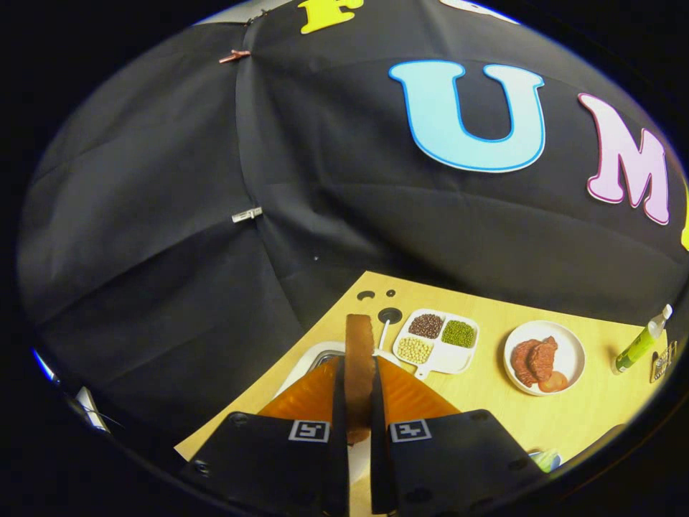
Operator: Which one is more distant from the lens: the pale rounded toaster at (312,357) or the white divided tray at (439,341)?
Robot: Farther: the white divided tray
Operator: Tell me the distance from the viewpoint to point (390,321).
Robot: Point (390,321) sits about 50.3 centimeters away.
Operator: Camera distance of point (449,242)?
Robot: 54.8 centimeters.
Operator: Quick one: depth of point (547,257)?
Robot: Close to 40.6 centimeters.
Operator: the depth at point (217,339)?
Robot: I'd say 64.6 centimeters.
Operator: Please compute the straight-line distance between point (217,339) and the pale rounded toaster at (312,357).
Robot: Best guess: 56.1 centimeters.
